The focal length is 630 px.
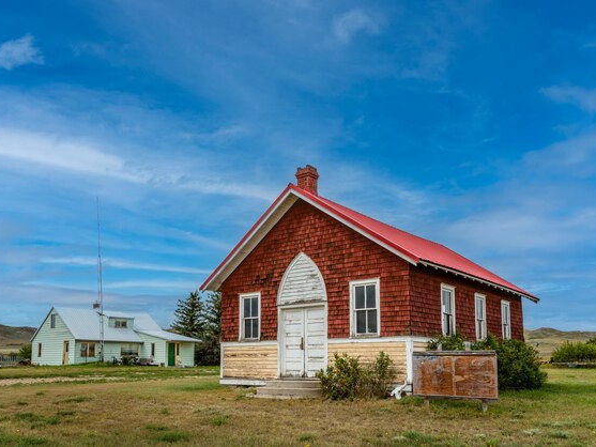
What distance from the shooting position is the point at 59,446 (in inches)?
411

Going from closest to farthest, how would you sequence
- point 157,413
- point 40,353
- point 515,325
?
point 157,413 < point 515,325 < point 40,353

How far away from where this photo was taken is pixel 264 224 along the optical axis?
74.6 ft

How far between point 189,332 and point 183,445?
59818 millimetres

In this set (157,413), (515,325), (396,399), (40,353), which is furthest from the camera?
(40,353)

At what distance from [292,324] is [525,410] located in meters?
8.73

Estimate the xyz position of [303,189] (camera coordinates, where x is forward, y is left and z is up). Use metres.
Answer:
(22.68, -0.19, 1.21)

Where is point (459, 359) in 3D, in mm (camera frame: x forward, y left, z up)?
(15864, -4065, -3436)

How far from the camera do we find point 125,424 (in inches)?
516

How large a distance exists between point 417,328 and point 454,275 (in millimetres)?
3772

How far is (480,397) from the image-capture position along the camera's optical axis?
49.7 ft

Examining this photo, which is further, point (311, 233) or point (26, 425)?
point (311, 233)

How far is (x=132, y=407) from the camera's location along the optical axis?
629 inches

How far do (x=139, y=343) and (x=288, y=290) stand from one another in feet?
142

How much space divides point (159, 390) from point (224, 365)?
2.80 m

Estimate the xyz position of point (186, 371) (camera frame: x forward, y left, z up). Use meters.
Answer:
(42.93, 7.64, -10.18)

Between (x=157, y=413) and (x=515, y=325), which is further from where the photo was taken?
(x=515, y=325)

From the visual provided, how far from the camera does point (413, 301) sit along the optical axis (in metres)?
19.0

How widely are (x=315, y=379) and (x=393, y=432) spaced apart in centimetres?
874

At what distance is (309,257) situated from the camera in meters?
21.5

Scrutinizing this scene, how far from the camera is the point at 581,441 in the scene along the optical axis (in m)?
10.9

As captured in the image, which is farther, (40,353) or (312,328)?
(40,353)

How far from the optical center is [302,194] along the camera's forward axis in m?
21.6
